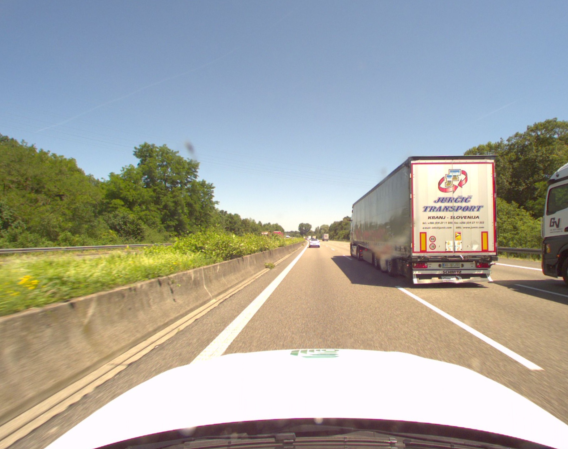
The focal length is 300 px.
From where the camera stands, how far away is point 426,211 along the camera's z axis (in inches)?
293

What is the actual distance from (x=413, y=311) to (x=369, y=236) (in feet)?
32.2

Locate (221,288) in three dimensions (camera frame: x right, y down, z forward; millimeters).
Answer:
(-1714, 1788, 8594)

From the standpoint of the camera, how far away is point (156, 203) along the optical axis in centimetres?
5911

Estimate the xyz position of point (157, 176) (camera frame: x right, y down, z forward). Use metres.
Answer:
(-22.56, -8.42, 57.09)

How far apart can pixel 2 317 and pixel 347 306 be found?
5.37 metres

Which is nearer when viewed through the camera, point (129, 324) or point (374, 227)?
point (129, 324)

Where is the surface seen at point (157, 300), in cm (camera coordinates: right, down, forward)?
(-223, 134, 553)

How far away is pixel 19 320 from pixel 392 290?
25.2 feet

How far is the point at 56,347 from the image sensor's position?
350cm

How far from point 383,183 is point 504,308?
7383 mm

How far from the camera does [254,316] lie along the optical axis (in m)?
5.84

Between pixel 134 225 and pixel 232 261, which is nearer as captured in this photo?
pixel 232 261

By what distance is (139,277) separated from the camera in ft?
18.0

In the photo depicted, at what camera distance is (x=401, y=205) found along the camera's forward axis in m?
9.35

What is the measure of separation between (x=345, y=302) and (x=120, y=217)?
46.3 metres

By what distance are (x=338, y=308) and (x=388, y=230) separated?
5.84m

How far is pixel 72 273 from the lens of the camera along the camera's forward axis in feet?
17.0

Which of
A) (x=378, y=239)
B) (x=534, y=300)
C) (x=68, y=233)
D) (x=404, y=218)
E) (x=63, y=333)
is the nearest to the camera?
(x=63, y=333)

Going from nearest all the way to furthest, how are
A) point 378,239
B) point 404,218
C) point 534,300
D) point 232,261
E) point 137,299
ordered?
point 137,299 < point 534,300 < point 404,218 < point 232,261 < point 378,239

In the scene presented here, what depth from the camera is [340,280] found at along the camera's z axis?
33.8ft

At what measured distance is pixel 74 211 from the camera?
36.5m

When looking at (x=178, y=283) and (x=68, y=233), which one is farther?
(x=68, y=233)
